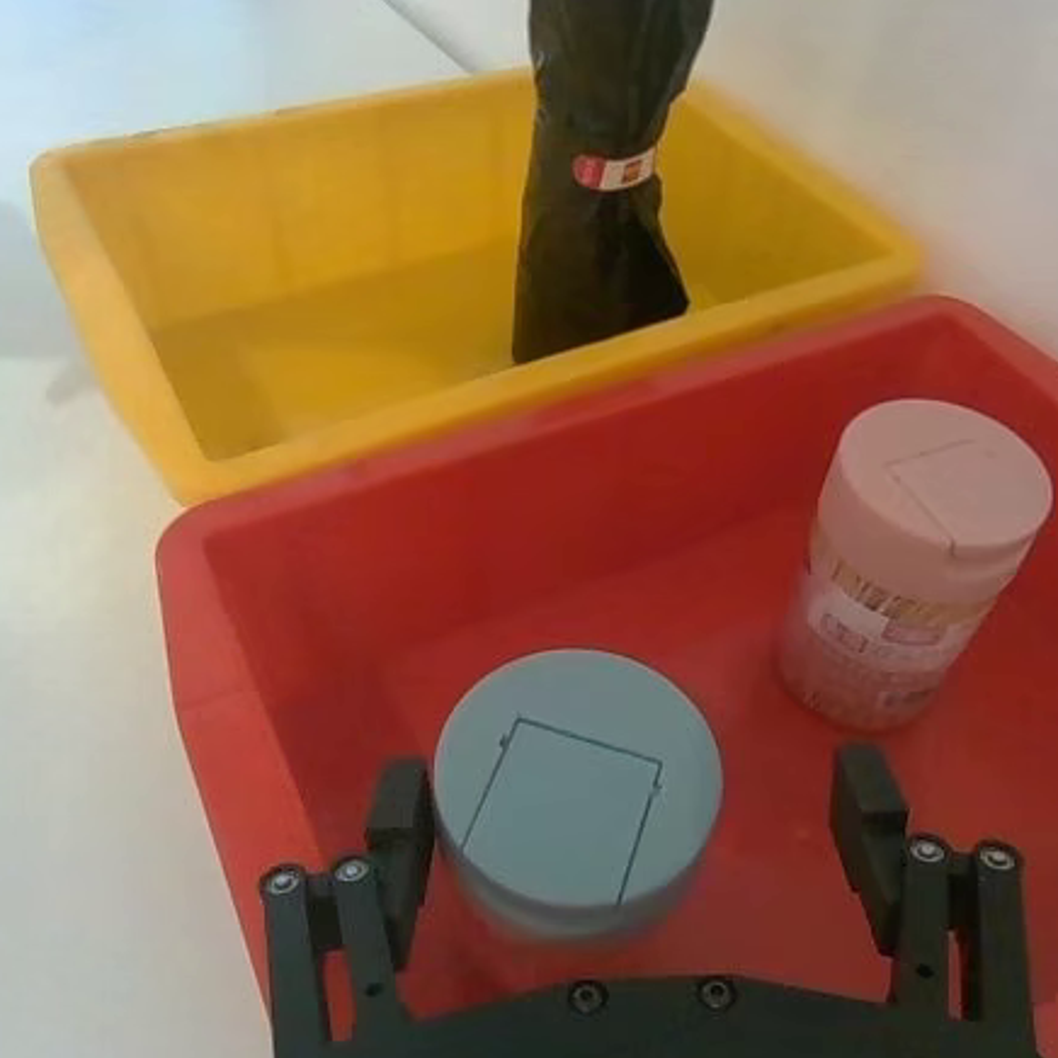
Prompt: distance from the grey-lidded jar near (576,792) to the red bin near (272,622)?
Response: ~10.6 centimetres

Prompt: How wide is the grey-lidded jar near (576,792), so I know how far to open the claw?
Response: ~5.0 centimetres

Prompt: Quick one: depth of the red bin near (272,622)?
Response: ~23.5 centimetres

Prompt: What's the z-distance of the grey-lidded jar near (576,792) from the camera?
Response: ~16.6 centimetres

